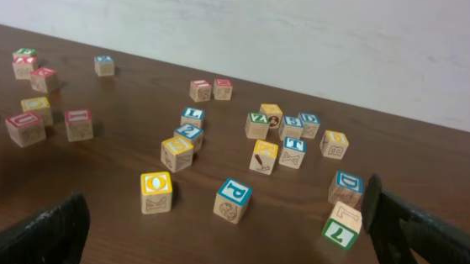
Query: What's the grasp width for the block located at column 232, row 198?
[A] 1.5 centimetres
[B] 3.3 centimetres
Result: B
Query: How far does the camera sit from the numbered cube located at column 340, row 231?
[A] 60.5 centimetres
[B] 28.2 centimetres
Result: B
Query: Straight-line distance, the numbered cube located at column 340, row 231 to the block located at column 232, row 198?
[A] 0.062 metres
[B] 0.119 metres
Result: B
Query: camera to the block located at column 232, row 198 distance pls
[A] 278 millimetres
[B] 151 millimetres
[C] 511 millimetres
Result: A
